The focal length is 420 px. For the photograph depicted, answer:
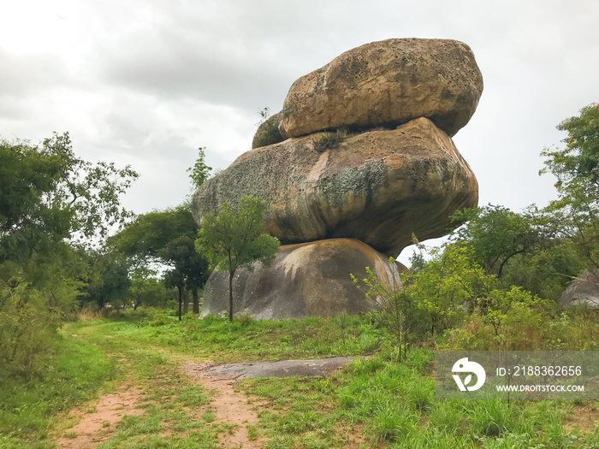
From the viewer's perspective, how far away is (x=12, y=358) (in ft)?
22.3

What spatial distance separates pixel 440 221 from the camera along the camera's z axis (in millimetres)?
19625

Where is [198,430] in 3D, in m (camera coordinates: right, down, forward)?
(-1.19, 2.45, 5.03)

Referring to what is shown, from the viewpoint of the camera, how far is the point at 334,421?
5113mm

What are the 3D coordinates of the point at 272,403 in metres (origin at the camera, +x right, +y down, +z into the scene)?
(-0.39, 2.60, 6.15)

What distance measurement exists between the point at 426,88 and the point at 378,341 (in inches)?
491

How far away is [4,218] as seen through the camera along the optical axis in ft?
29.0

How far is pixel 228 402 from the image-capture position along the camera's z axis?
6.39 meters

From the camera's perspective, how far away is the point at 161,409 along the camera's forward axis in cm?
606

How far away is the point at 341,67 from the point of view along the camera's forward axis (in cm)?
1891

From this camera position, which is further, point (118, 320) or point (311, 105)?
point (118, 320)

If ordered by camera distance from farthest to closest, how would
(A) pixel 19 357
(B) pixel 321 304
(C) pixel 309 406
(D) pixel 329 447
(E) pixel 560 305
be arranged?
1. (B) pixel 321 304
2. (E) pixel 560 305
3. (A) pixel 19 357
4. (C) pixel 309 406
5. (D) pixel 329 447

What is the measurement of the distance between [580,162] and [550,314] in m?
13.0

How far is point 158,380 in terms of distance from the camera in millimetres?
8234

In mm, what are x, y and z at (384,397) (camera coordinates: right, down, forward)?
(1108, 2250, 5516)

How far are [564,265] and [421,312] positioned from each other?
37.1 feet

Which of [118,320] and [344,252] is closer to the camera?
[344,252]

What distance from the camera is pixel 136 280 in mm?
34781

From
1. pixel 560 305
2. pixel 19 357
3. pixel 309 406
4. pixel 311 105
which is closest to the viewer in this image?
pixel 309 406

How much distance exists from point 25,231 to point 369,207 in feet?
39.2

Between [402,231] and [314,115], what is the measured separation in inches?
269

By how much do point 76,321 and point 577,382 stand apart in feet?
81.6

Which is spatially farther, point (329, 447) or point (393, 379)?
point (393, 379)
